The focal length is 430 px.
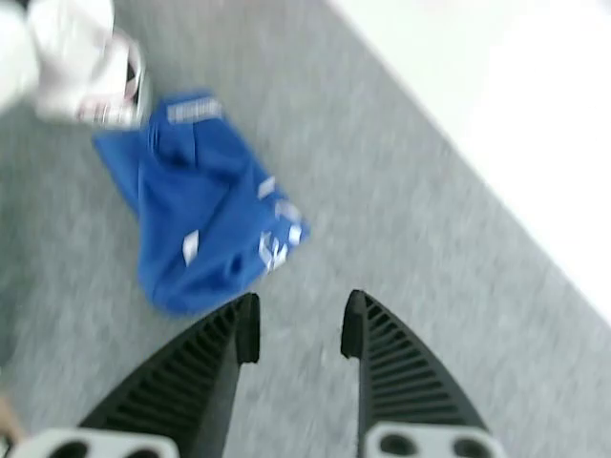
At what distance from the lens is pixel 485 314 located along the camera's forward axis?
1.396ft

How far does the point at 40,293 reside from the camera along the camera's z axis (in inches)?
13.20

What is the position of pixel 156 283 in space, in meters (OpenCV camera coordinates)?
(-0.118, 0.042, 0.327)

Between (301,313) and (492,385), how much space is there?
0.617ft

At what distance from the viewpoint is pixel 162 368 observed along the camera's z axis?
95 millimetres

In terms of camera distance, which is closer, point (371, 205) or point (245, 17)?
point (371, 205)

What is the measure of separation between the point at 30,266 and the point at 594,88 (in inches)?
20.90

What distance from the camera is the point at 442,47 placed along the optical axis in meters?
0.504

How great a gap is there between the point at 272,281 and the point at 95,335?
14.5 centimetres

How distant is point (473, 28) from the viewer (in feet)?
1.563

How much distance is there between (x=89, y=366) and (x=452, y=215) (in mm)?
369

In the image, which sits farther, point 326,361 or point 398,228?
point 398,228

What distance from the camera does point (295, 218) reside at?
16.03 inches

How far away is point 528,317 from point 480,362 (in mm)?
78

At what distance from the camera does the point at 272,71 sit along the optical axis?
49.3 centimetres

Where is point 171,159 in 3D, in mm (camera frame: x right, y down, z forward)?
(-127, -63, 390)

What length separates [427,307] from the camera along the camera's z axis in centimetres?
41.2

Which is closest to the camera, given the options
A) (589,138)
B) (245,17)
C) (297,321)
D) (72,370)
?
(72,370)

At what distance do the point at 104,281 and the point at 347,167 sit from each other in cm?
25.8

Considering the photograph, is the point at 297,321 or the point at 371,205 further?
the point at 371,205

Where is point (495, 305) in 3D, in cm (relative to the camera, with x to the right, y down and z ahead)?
(18.4, 7.7, 43.3)

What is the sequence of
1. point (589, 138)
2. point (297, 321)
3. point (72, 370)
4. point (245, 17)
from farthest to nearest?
point (245, 17) > point (589, 138) > point (297, 321) > point (72, 370)

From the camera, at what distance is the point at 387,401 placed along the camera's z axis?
89 millimetres
